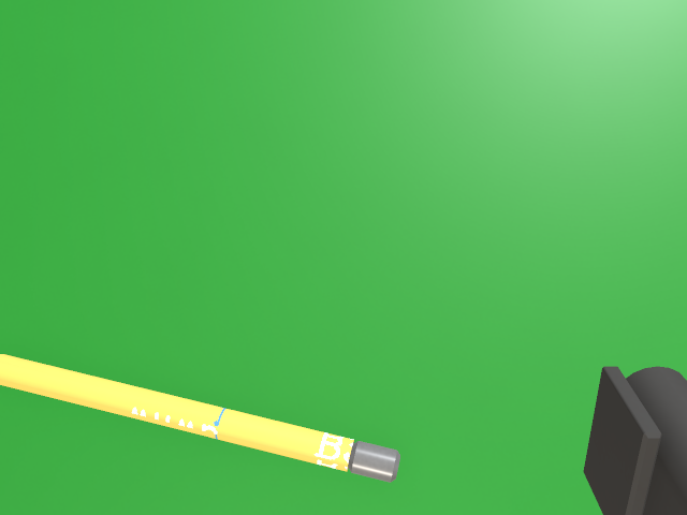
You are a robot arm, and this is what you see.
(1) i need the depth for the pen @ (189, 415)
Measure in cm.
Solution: 15.4
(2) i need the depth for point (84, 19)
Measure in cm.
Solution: 18.5
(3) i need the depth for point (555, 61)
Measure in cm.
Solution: 17.2
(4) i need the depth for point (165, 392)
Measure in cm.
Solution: 16.2
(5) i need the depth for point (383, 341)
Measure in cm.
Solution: 16.1
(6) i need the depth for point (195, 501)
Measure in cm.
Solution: 15.6
